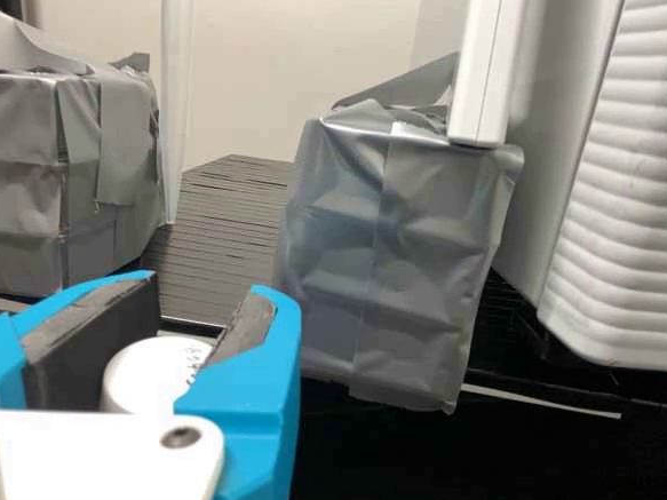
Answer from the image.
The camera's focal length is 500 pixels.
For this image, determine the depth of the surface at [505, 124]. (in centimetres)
Roughly 17.7 centimetres.
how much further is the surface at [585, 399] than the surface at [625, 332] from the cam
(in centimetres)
6.9 centimetres behind.
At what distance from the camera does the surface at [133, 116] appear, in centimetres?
Roughly 30.6 centimetres.
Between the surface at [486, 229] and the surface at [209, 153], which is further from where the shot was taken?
Looks like the surface at [209, 153].
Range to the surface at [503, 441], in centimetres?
25.0 centimetres.
